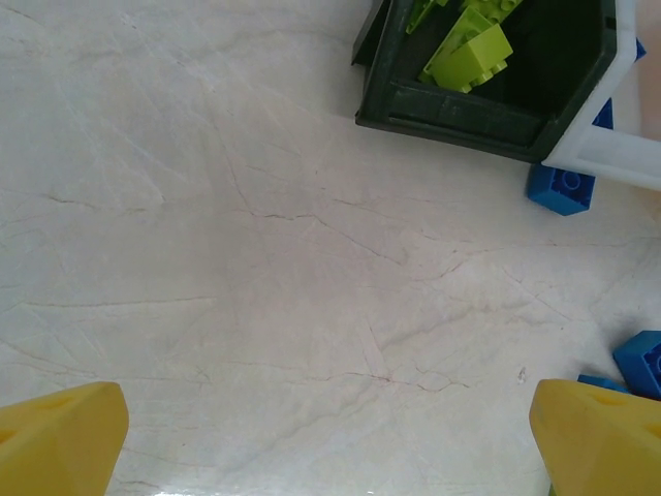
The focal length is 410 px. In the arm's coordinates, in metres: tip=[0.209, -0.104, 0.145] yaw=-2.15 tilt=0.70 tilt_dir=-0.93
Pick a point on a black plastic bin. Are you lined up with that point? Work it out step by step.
Black plastic bin: at (514, 116)
Going straight down, the gripper lands at: (260, 361)
Error right in the image ~ 0.132 m
Error up in the image ~ 0.132 m
Image right, in the arm's axes = (cos(yaw), sin(yaw)) = (cos(-2.15), sin(-2.15)) = (-0.547, -0.837)
Image up, in the arm's axes = (-sin(yaw), cos(yaw)) = (0.837, -0.547)
Move = error right * image right + error up * image up = 0.132 * (-0.547, -0.837) + 0.132 * (0.837, -0.547) = (0.038, -0.183) m
New position = tip + move = (0.209, -0.104) + (0.038, -0.183) = (0.247, -0.287) m
Distance to move = sqrt(0.038**2 + (-0.183)**2) = 0.187 m
Lined up (within 0.02 m)? 0.187 >= 0.02, so no
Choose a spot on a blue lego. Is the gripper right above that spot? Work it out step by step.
Blue lego: at (636, 357)
Going straight down, the gripper lands at: (260, 361)
Error right in the image ~ 0.232 m
Error up in the image ~ -0.004 m
Image right, in the arm's axes = (cos(yaw), sin(yaw)) = (cos(-2.15), sin(-2.15)) = (-0.547, -0.837)
Image up, in the arm's axes = (-sin(yaw), cos(yaw)) = (0.837, -0.547)
Move = error right * image right + error up * image up = 0.232 * (-0.547, -0.837) + (-0.004) * (0.837, -0.547) = (-0.130, -0.192) m
New position = tip + move = (0.209, -0.104) + (-0.130, -0.192) = (0.079, -0.296) m
Distance to move = sqrt((-0.130)**2 + (-0.192)**2) = 0.232 m
Lined up (within 0.02 m)? 0.232 >= 0.02, so no
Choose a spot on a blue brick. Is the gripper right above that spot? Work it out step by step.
Blue brick: at (559, 190)
Going straight down, the gripper lands at: (260, 361)
Error right in the image ~ 0.185 m
Error up in the image ~ 0.102 m
Image right, in the arm's axes = (cos(yaw), sin(yaw)) = (cos(-2.15), sin(-2.15)) = (-0.547, -0.837)
Image up, in the arm's axes = (-sin(yaw), cos(yaw)) = (0.837, -0.547)
Move = error right * image right + error up * image up = 0.185 * (-0.547, -0.837) + 0.102 * (0.837, -0.547) = (-0.016, -0.211) m
New position = tip + move = (0.209, -0.104) + (-0.016, -0.211) = (0.193, -0.315) m
Distance to move = sqrt((-0.016)**2 + (-0.211)**2) = 0.212 m
Lined up (within 0.02 m)? 0.212 >= 0.02, so no
